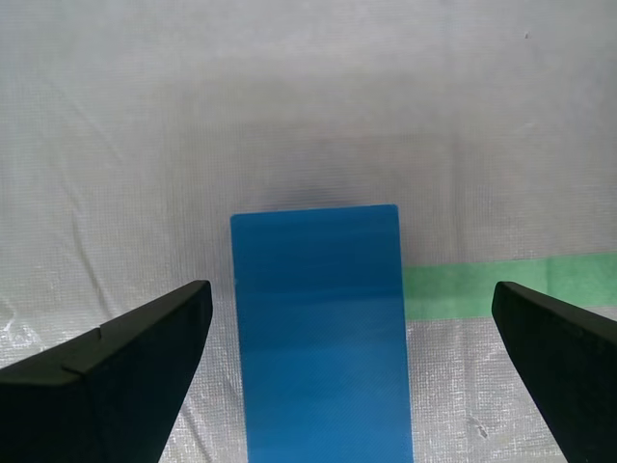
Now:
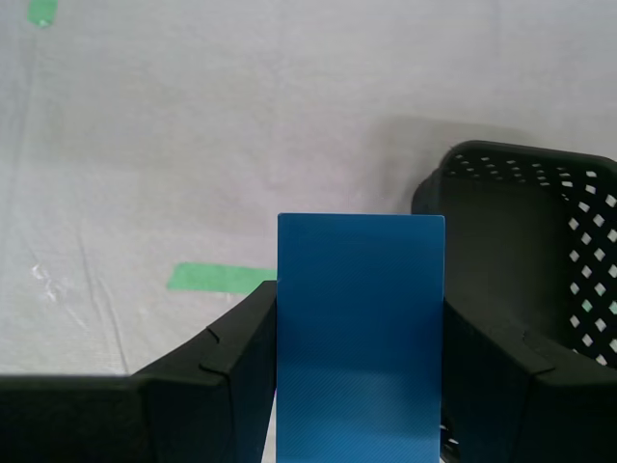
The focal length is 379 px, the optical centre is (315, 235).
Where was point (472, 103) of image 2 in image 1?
out of view
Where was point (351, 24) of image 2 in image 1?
out of view
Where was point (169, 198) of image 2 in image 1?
[244, 144]
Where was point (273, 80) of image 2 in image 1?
out of view
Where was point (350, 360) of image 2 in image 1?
moved
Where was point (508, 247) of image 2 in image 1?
out of view
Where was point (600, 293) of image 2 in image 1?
out of view
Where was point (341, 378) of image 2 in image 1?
moved
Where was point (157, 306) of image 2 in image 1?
hidden
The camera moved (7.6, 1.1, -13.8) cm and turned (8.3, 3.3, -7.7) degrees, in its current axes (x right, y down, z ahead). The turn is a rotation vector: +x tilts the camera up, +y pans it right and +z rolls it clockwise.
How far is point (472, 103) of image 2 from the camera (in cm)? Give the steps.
Match in image 1: out of view, so can't triangulate
Depth ≈ 29.8 cm
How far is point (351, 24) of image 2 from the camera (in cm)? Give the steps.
Match in image 1: out of view, so can't triangulate
Depth ≈ 29.5 cm
